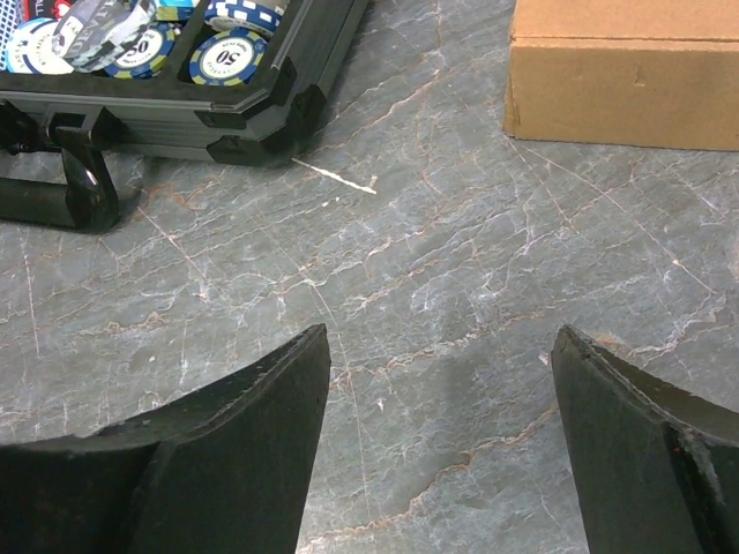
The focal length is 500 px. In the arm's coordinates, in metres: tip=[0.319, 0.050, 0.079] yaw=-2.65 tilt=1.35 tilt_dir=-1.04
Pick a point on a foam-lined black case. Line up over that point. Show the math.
Foam-lined black case: at (79, 114)
Spot straight below the gripper: (470, 390)
Error right in the image ~ -0.186 m
Error up in the image ~ 0.130 m
Image right, in the arm's axes = (cos(yaw), sin(yaw)) = (cos(-2.65), sin(-2.65)) = (-0.882, -0.472)
Image up, in the arm's axes = (-sin(yaw), cos(yaw)) = (0.472, -0.882)
Move = error right * image right + error up * image up = -0.186 * (-0.882, -0.472) + 0.130 * (0.472, -0.882) = (0.225, -0.027) m
New position = tip + move = (0.319, 0.050) + (0.225, -0.027) = (0.544, 0.023) m
Length of the move = sqrt(0.225**2 + (-0.027)**2) = 0.227 m
Lined up before moving (within 0.02 m)? 0.227 >= 0.02, so no
